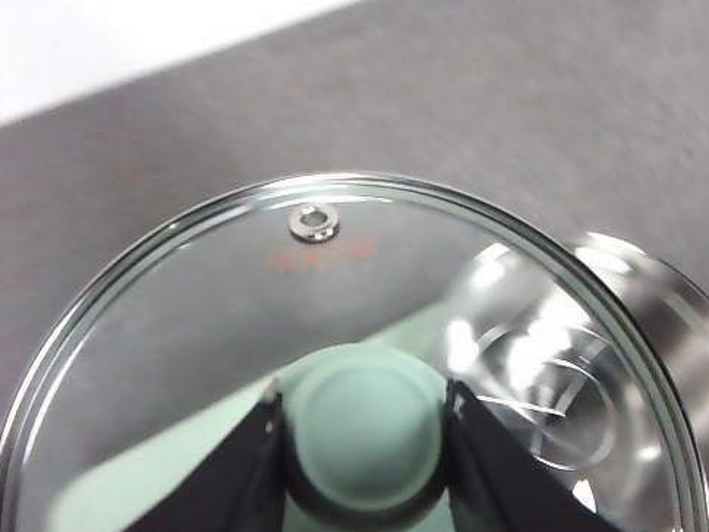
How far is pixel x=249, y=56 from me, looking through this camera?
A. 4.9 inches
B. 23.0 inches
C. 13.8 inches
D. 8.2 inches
B
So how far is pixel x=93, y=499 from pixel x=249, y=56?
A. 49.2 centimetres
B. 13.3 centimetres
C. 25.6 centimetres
A
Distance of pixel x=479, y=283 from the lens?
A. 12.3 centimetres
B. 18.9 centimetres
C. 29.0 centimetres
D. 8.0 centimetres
B
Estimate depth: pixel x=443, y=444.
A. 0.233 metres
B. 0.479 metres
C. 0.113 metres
C
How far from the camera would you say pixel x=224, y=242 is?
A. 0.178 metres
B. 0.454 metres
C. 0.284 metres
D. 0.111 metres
A
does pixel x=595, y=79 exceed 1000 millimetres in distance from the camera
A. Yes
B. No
B
